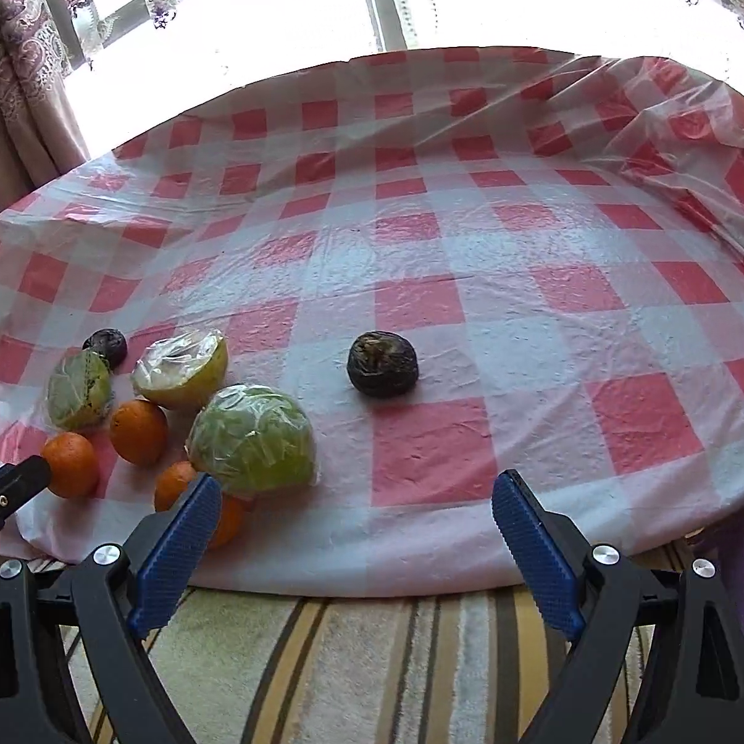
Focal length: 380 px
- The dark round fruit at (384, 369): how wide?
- 3.6 centimeters
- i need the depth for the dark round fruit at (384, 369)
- 18.6 centimeters
